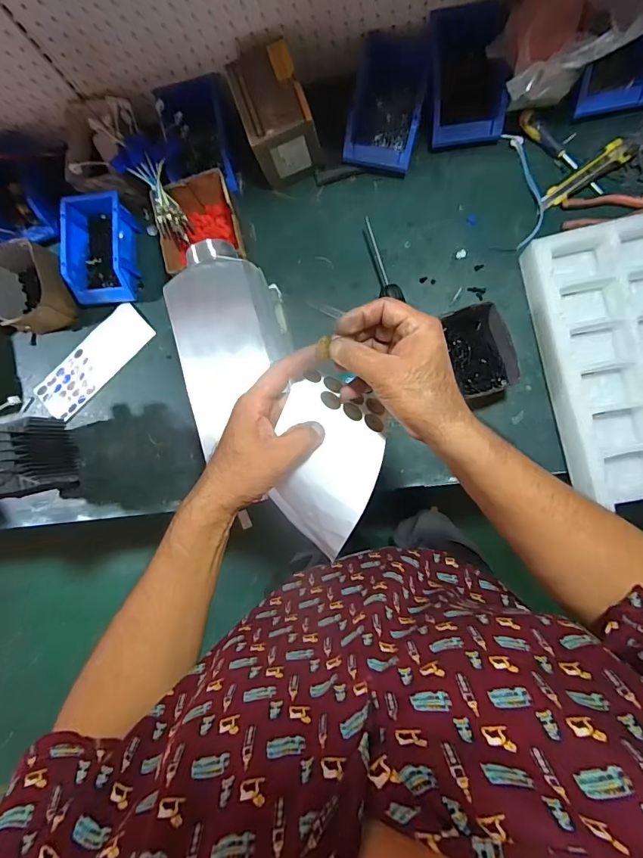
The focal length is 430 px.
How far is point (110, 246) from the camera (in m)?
0.766
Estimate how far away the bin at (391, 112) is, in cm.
73.9
